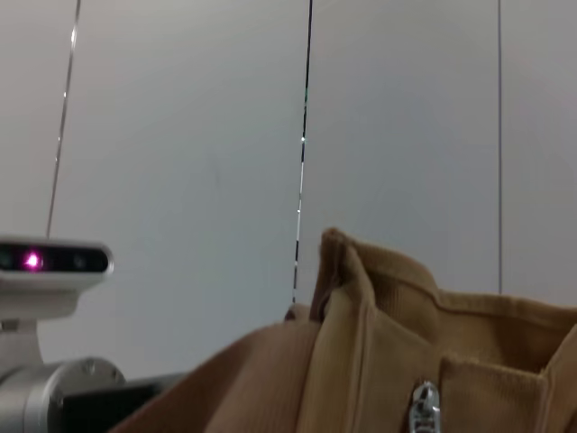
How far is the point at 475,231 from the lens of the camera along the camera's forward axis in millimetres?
639

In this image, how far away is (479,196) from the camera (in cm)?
64.2

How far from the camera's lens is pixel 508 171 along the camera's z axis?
24.39 inches

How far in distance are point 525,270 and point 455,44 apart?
293mm

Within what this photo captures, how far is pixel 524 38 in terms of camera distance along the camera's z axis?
0.624 metres

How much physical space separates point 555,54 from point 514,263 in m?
0.230

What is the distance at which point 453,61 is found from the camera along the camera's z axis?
2.257 ft

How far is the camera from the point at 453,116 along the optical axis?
68.0 cm

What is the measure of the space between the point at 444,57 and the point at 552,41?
0.135 meters

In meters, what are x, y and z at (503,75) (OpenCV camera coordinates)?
(0.242, -0.165, 0.638)

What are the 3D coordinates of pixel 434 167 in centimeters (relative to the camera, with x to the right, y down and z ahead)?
(17.6, -6.4, 69.1)

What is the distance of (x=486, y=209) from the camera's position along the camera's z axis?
24.92 inches

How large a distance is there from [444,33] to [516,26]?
9.4 centimetres

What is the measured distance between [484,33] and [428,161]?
0.164m

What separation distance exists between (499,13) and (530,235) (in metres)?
0.268

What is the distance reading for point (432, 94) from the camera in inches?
27.78

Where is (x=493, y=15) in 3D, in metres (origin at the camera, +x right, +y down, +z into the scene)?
(0.236, -0.240, 0.655)

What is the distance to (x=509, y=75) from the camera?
63.3 centimetres
